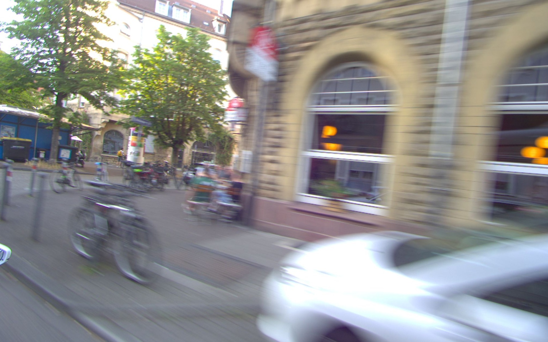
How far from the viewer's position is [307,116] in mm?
6184

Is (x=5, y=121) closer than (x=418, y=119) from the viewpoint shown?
No

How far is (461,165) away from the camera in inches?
177

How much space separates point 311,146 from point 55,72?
1867cm

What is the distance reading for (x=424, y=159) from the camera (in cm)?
476

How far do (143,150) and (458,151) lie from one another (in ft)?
84.5

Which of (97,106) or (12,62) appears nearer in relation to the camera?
(12,62)

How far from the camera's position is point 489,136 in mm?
4459

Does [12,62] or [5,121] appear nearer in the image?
[12,62]

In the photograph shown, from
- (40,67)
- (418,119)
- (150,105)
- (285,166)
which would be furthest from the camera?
(150,105)

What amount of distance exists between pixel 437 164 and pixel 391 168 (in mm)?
715

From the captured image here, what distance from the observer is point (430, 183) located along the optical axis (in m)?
4.72

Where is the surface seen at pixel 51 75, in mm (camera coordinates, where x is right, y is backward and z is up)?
(-11340, -14292, 5028)

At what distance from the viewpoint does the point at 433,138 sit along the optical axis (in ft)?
15.5

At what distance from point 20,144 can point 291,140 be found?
17924 mm

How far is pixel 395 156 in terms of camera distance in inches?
198

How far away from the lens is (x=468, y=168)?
14.7 feet

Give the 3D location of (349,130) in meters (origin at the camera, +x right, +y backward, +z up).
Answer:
(2.80, -10.62, 1.75)

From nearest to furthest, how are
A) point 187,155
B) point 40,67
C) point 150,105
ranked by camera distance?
point 40,67, point 150,105, point 187,155

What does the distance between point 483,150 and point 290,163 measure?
3.36m

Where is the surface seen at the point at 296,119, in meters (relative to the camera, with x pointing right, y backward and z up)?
(0.45, -6.01, 1.22)

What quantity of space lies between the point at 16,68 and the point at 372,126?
16858 millimetres

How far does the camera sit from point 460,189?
451 centimetres
